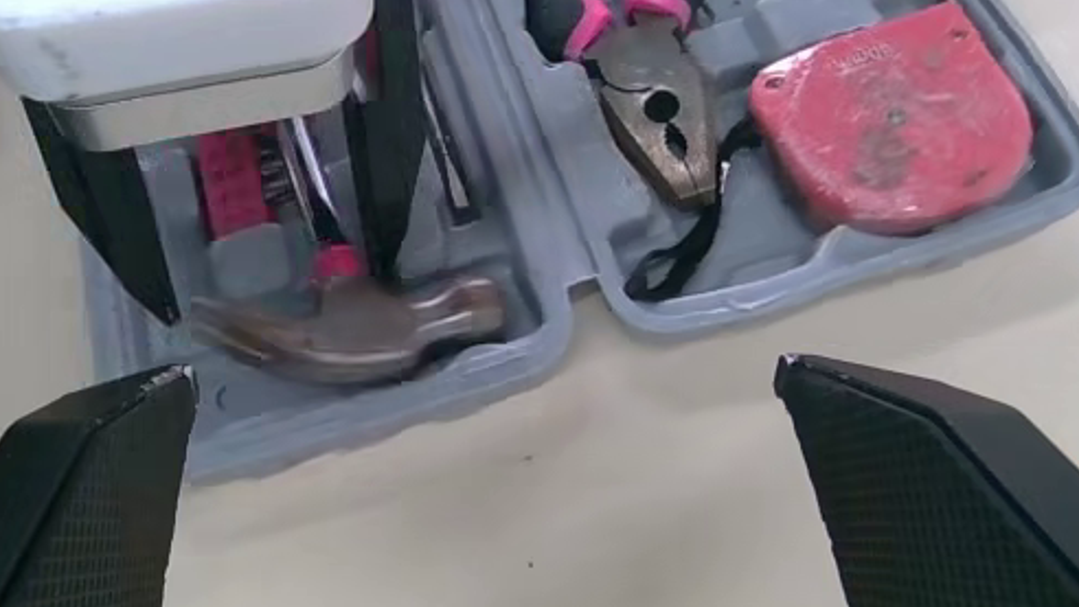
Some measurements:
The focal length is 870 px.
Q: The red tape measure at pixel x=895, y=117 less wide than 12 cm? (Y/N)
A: Y
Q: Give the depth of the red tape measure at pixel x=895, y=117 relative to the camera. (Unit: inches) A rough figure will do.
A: 8 in or so.
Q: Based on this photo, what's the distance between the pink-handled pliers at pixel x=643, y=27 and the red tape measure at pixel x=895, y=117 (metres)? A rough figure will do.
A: Looks like 0.07 m.
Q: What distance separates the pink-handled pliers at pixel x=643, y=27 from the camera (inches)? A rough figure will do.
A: Close to 9 in.
